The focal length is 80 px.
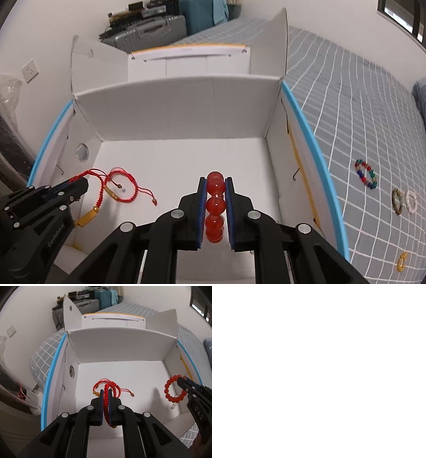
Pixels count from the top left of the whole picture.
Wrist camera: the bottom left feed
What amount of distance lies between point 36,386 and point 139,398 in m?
1.095

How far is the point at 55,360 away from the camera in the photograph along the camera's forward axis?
115 millimetres

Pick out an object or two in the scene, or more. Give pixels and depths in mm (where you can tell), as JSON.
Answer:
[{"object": "open white box", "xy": [118, 348], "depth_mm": 215}, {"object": "gold bead", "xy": [94, 392], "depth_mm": 201}, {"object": "red woven cord bracelet", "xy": [106, 405]}]

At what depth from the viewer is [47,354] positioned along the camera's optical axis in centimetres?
27.5

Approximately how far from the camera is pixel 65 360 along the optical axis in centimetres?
15.6

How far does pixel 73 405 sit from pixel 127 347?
0.208 metres

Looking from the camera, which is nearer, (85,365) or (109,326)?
(85,365)

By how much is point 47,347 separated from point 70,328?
0.729ft

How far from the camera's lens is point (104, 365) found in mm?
251

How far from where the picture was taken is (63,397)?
133 millimetres

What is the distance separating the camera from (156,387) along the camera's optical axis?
8.29 inches

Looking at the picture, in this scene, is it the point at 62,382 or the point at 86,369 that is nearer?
the point at 62,382

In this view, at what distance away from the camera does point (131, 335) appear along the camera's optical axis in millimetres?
180

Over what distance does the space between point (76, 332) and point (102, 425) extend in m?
0.223

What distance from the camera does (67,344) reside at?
164mm

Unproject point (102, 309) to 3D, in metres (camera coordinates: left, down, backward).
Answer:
(0.039, -0.718, -0.722)

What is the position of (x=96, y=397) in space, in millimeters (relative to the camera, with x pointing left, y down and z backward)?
(23, 61, -199)

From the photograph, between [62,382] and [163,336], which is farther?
[163,336]
